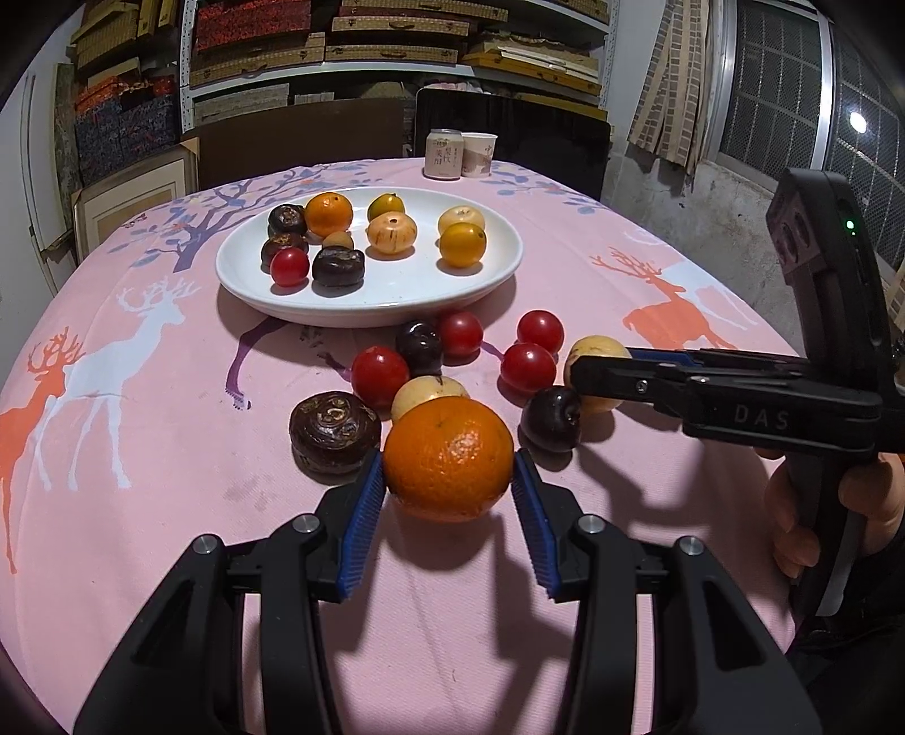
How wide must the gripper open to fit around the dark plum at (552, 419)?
Something like 2.9 cm.
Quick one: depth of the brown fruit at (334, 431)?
The brown fruit at (334, 431) sits about 14.2 cm away.
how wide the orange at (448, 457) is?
4.4 cm, roughly.
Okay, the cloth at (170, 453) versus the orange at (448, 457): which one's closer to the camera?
Pretty sure it's the orange.
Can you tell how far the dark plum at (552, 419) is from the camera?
Approximately 15.6 cm.
